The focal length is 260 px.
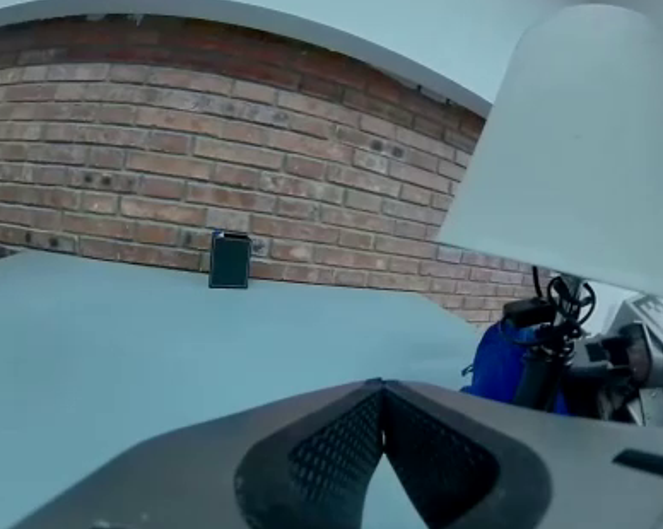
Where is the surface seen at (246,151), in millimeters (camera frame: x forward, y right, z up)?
(668, -238, 305)

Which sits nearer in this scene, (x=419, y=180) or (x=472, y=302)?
(x=419, y=180)

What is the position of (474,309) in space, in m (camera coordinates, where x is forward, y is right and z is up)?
(0.974, 0.595, -0.200)

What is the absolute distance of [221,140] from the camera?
64.7 centimetres

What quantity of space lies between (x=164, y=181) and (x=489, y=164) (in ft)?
2.494

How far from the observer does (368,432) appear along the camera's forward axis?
9.5cm

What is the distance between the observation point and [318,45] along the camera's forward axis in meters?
0.592

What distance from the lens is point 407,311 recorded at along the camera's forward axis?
2.182ft

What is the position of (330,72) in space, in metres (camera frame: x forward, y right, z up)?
(0.660, -0.022, 0.570)

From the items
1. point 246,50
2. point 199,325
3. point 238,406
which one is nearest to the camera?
point 238,406

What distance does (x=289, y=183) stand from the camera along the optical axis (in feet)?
2.332

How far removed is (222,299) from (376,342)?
340 millimetres

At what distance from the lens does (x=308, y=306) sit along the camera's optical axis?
60.8cm

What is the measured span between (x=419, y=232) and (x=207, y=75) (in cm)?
80.8

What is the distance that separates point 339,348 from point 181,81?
0.787 metres

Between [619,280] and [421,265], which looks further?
[421,265]

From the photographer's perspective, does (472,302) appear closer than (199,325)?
No

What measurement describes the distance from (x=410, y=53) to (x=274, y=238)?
652 millimetres

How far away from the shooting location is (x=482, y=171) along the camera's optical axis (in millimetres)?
139

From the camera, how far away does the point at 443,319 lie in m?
0.629

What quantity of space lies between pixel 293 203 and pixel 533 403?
693 millimetres

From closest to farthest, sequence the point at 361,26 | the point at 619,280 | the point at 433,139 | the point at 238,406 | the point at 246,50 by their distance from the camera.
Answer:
the point at 619,280 < the point at 238,406 < the point at 361,26 < the point at 246,50 < the point at 433,139

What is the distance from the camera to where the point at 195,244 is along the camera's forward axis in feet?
2.258
